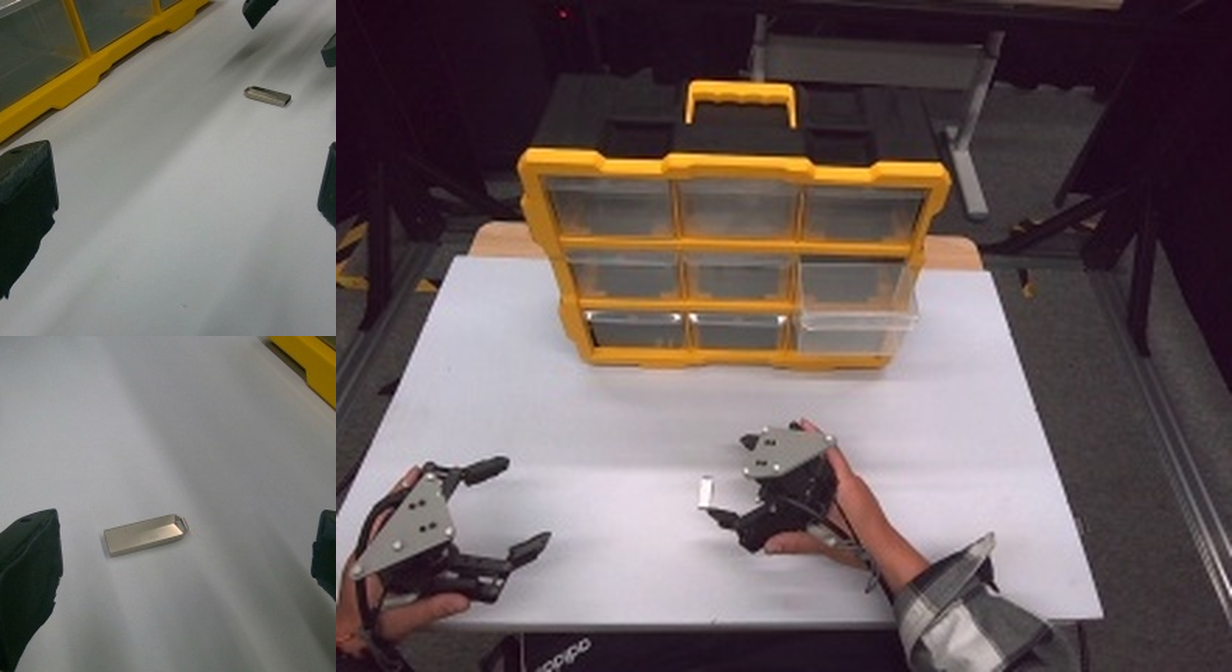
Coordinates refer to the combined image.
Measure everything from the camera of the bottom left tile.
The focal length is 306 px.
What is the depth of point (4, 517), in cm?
14.1
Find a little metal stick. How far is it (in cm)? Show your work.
Position in the image: (144, 534)
Endpoints: (104, 544), (187, 524)
Size in pixels = sqrt((187 - 104)^2 + (544 - 524)^2) = 85 px
Real size ≈ 4.0 cm
Distance = focal length * real size / size in pixels = 306 * 4.0 / 85 = 14.4 cm
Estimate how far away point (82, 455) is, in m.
0.17
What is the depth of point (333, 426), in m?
0.21
